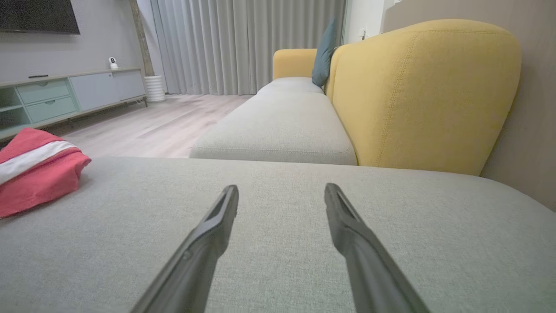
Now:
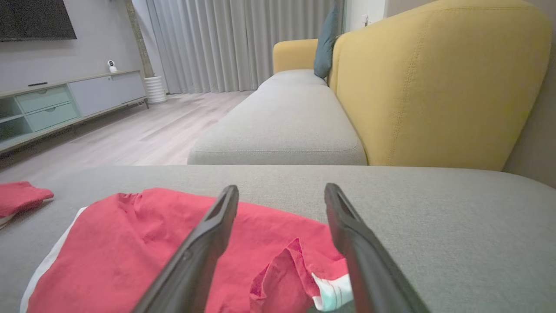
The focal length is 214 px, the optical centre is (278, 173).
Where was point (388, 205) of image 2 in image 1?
[371, 197]
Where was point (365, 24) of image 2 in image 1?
[362, 37]
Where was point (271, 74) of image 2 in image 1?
[270, 79]
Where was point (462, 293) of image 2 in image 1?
[427, 264]
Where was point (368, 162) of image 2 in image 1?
[358, 163]
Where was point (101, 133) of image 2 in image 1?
[99, 128]
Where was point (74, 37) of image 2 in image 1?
[77, 32]
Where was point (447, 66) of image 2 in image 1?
[430, 80]
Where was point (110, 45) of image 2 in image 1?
[112, 43]
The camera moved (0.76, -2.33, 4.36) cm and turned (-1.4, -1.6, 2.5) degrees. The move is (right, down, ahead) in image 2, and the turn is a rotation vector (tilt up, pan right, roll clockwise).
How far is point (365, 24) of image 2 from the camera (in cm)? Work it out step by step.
Same point in image 1: (362, 37)
Lens distortion: small
With the camera's turn undone = (362, 37) rotated by (1.4, 1.6, -2.5) degrees = (364, 24)
Shift in x = 364 - 365 = -1 px, too small to triangulate
Depth ~ 190.5 cm
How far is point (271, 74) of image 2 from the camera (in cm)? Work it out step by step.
Same point in image 1: (270, 79)
Lens distortion: small
With the camera's turn undone = (270, 79) rotated by (1.4, 1.6, -2.5) degrees = (272, 73)
Shift in x = 272 - 271 = 1 px, too small to triangulate
Depth ~ 356.2 cm
